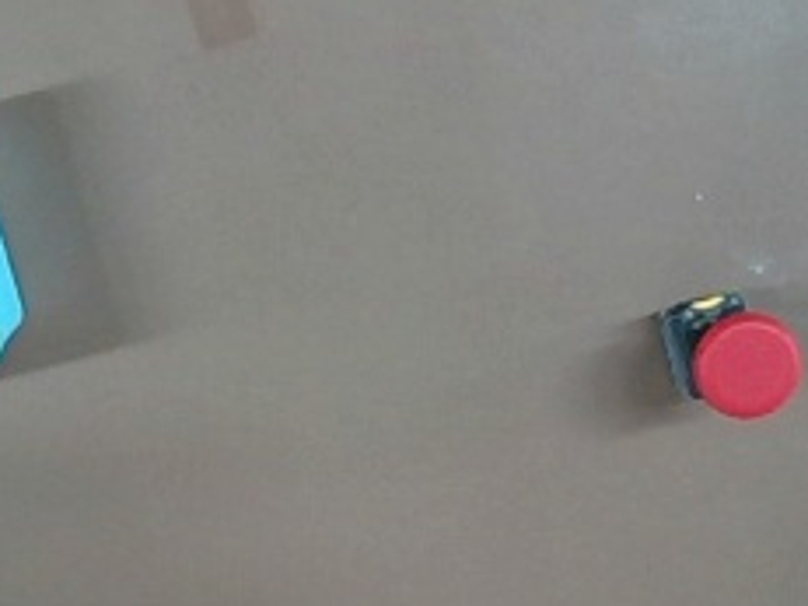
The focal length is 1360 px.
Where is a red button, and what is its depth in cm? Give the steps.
Location: (746, 362)
Edges: (694, 366), (802, 366)
Size in pixels = 802 − 694 = 108 px
Actual size ≈ 3.9 cm
Depth = focal length × actual size ÷ size in pixels = 1360 × 3.9 ÷ 108 = 49.1 cm
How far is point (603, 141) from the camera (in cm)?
55.5
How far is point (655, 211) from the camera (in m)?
0.558
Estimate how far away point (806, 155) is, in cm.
55.3
